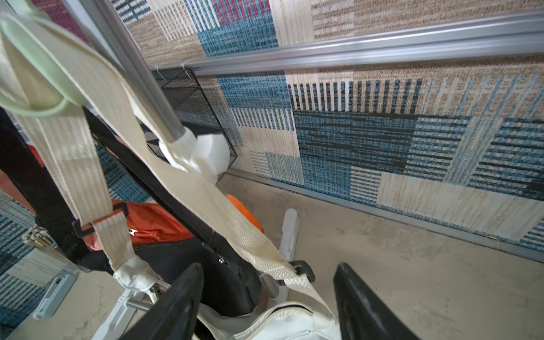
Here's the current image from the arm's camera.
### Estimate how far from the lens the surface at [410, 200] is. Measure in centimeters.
About 46.2 cm.

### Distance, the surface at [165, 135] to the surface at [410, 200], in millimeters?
The distance is about 537 mm.

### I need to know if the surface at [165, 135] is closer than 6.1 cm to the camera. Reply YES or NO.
NO

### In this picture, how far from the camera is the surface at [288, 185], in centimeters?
Looks like 66.0 cm.

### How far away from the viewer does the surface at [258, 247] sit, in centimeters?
Estimated at 15.2 cm.

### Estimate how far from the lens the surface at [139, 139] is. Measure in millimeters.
The surface at [139, 139] sits about 109 mm away.

